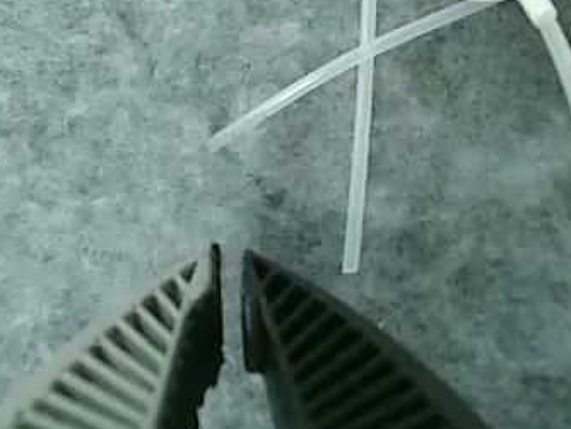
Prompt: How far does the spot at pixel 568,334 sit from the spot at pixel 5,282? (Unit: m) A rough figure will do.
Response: Around 0.10 m, point to point.

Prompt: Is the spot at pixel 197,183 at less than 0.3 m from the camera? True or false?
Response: true

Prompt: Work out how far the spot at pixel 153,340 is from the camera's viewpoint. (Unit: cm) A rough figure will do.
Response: I'd say 11 cm.

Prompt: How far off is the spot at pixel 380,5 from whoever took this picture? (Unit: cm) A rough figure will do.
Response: About 15 cm from the camera.

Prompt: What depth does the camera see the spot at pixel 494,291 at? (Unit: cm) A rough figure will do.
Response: I'd say 14 cm.

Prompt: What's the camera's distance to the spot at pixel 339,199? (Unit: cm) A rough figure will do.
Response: 14 cm.

